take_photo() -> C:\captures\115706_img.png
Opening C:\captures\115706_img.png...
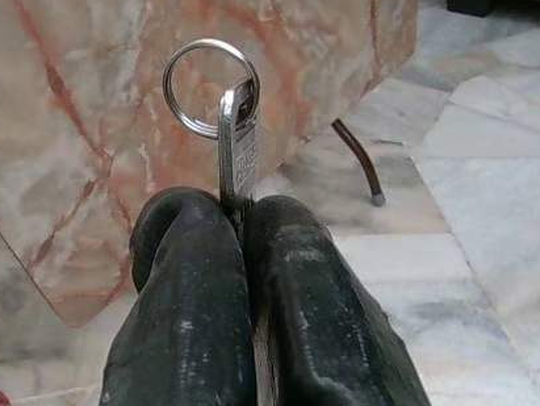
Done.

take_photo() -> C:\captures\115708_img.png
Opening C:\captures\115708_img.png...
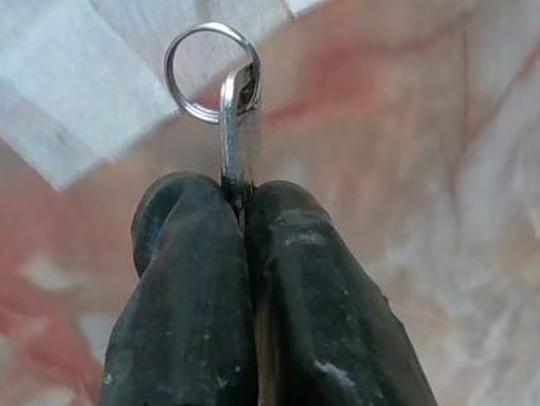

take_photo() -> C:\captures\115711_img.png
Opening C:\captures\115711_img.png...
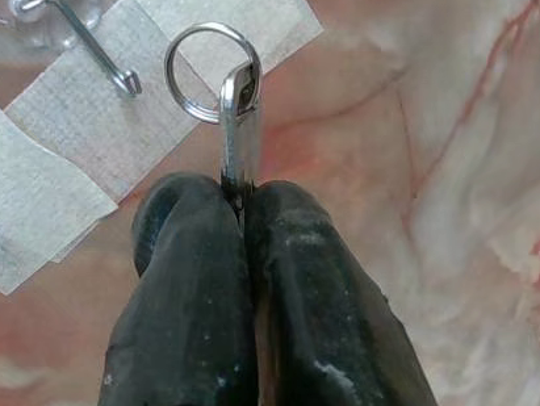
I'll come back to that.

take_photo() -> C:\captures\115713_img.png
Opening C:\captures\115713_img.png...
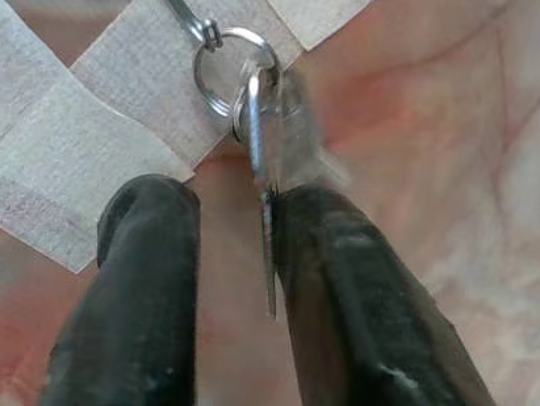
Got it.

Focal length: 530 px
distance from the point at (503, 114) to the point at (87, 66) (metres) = 0.13
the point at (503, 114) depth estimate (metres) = 0.17
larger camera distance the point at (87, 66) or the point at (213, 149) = point at (213, 149)
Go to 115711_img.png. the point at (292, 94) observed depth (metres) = 0.16
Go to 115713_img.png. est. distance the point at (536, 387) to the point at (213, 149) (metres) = 0.22
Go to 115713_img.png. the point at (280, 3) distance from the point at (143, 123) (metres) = 0.04
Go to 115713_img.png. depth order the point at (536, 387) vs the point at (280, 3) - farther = point at (536, 387)
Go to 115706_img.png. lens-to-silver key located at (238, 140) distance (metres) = 0.10
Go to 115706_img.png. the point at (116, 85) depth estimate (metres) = 0.62
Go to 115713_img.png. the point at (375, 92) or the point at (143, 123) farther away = point at (375, 92)
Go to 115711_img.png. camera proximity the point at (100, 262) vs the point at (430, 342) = point at (100, 262)
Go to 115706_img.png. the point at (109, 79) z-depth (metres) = 0.61
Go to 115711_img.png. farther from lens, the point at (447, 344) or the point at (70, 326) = point at (447, 344)
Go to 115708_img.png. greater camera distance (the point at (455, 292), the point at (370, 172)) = point at (455, 292)
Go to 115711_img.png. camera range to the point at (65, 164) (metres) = 0.13
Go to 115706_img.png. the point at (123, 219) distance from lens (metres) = 0.70
